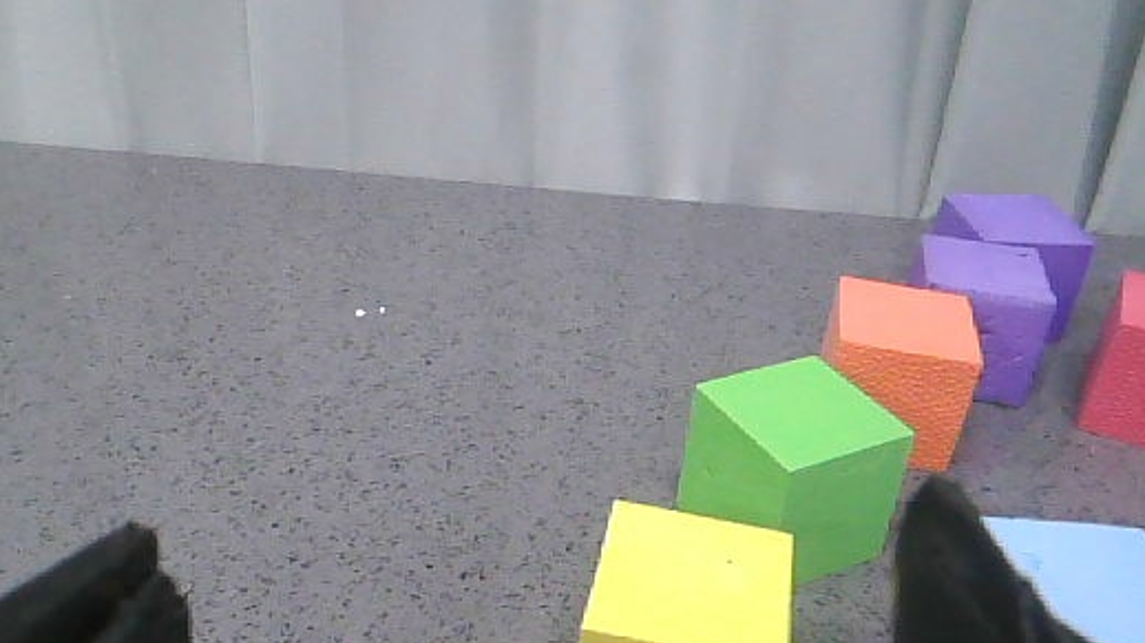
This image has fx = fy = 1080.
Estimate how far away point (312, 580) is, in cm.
40.5
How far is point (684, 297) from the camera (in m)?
0.610
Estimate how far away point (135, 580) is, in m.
0.090
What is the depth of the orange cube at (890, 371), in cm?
44.5
